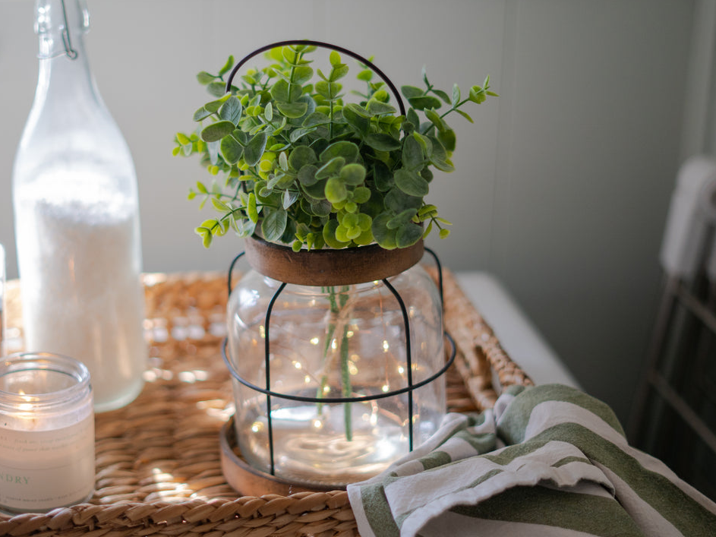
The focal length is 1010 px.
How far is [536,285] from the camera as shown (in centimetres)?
132

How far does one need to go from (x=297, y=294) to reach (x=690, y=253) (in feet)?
1.95

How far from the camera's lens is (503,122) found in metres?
1.23

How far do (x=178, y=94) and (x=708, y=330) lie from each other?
685 mm

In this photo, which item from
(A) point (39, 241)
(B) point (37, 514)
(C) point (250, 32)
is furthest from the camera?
(C) point (250, 32)

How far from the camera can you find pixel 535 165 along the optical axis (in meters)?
1.26

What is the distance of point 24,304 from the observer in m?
0.90

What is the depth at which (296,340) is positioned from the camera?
77 centimetres

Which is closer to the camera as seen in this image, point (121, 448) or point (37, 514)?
point (37, 514)

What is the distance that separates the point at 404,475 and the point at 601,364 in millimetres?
740

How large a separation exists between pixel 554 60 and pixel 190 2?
17.0 inches

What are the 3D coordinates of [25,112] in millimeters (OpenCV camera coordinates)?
(-383, -180, 1155)

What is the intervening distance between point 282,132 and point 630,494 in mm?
334

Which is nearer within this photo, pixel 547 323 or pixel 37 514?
pixel 37 514

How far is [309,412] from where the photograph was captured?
787 mm

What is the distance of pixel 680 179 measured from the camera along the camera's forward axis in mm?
1188

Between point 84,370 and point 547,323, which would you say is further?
point 547,323

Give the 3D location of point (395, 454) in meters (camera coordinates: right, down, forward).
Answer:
(0.03, 0.14, 0.78)

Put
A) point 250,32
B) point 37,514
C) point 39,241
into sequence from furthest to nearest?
point 250,32 → point 39,241 → point 37,514

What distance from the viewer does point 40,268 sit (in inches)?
34.1

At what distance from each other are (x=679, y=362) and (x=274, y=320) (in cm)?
66

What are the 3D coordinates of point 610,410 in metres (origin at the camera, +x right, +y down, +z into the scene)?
(0.18, 0.10, 0.74)

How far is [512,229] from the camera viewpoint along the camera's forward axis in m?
1.28
